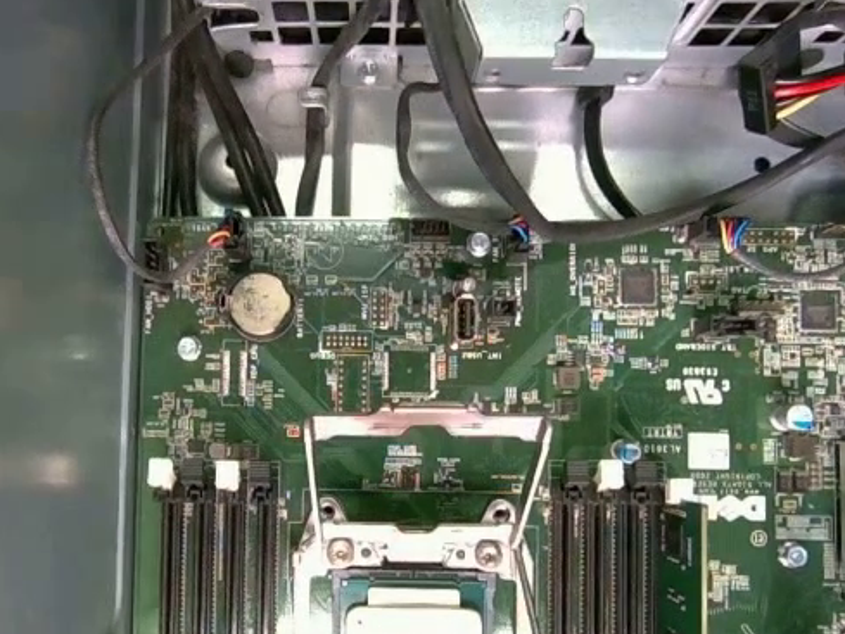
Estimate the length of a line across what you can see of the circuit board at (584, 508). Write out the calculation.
Real size ≈ 22.6 cm
Opposite edges: (139, 495), (843, 517)
Apparent size = √((843 - 139)² + (517 - 495)²) = 704 px
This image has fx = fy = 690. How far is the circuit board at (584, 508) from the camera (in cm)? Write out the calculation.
Distance from the camera = focal length · real size / apparent size = 690 · 22.6 / 704 = 22.2 cm
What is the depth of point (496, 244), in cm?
22.5
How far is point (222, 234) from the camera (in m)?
0.21
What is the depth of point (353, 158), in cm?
24.2
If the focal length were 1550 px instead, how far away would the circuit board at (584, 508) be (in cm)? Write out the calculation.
Distance from the camera = focal length · real size / apparent size = 1550 · 22.6 / 704 = 49.8 cm
